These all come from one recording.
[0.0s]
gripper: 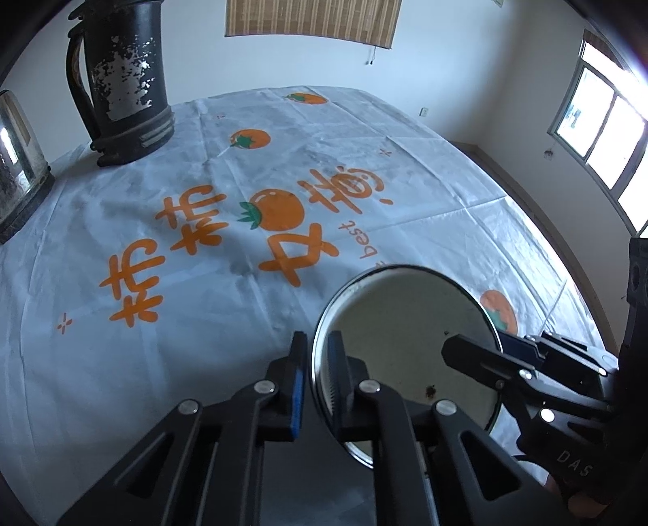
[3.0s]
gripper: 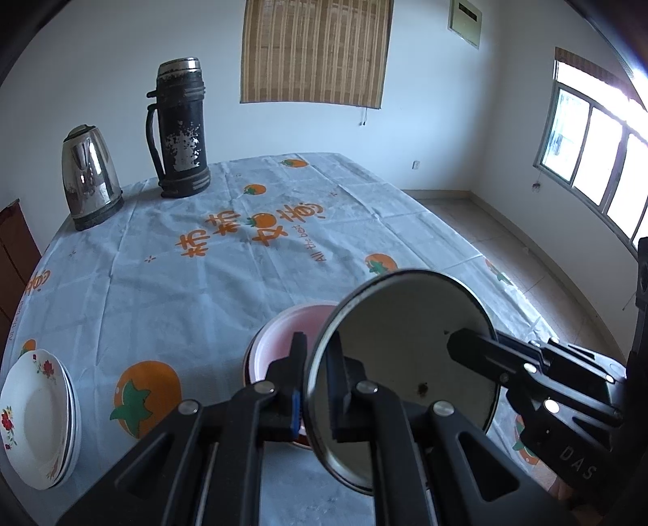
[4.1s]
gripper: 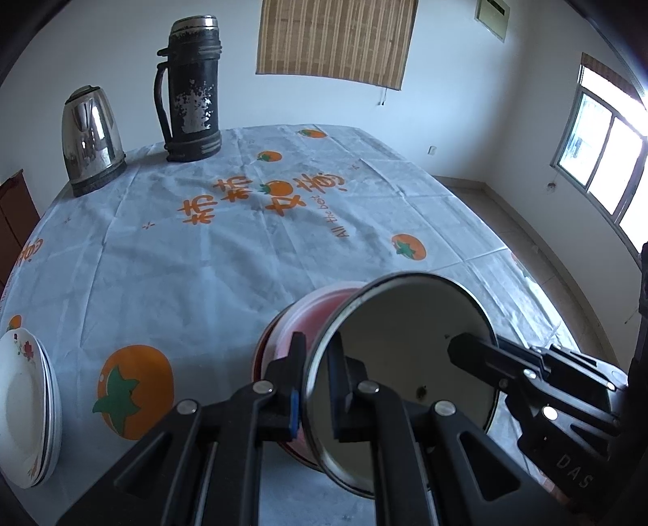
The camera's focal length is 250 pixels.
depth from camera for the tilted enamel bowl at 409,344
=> Approximately 5.1 inches.
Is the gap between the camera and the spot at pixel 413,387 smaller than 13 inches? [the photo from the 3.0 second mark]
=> Yes.
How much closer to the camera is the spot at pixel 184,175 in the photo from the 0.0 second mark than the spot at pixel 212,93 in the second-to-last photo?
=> 40.7 inches.
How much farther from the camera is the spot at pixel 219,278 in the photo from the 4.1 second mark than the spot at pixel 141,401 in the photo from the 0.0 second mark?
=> 5.6 inches.
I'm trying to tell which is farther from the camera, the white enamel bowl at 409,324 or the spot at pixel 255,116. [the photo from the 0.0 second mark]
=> The spot at pixel 255,116.
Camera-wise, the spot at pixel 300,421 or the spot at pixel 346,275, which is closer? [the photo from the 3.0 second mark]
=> The spot at pixel 300,421.
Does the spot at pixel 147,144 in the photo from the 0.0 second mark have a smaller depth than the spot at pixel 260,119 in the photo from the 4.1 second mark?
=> Yes.
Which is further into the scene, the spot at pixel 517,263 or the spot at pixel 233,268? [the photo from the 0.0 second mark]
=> The spot at pixel 517,263.
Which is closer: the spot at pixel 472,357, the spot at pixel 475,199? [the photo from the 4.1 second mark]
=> The spot at pixel 472,357.
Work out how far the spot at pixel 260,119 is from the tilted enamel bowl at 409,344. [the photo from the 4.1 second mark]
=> Approximately 73.7 inches.
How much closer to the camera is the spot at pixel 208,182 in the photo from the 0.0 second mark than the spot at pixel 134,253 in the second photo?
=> 5.0 inches.
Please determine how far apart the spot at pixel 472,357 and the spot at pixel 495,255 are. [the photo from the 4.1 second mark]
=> Approximately 13.8 inches.
